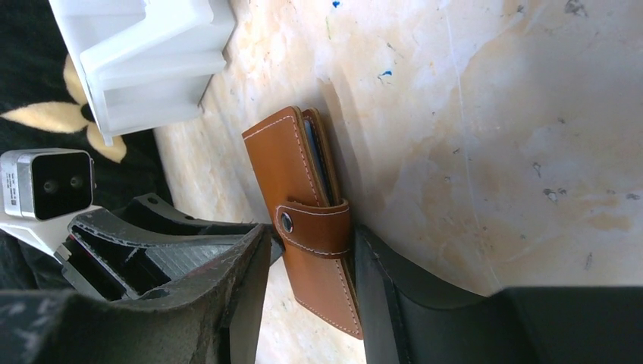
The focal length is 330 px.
Which has more distance from the camera: point [282, 171] or point [387, 318]? Answer: Comparing point [282, 171] and point [387, 318], the more distant object is point [282, 171].
Say which is nearer to the lens: point [136, 179] or point [111, 298]. Answer: Of point [136, 179] and point [111, 298], the one in front from the camera's view is point [111, 298].
Point [399, 73] vs point [164, 229], which is nearer the lens? Answer: Looking at point [399, 73] and point [164, 229], what sits nearer the lens is point [399, 73].
What's the z-distance of point [48, 182] from the camera? Answer: Point [48, 182] appears at a camera distance of 20.7 centimeters.
What distance is there between point [136, 179] and point [387, 318]? Answer: Point [136, 179] and point [387, 318] sit about 54.7 centimeters from each other.
Give an estimate of the distance between point [111, 298] and point [164, 229]. Answer: Measured point to point, point [111, 298] and point [164, 229] are 5.2 centimeters apart.
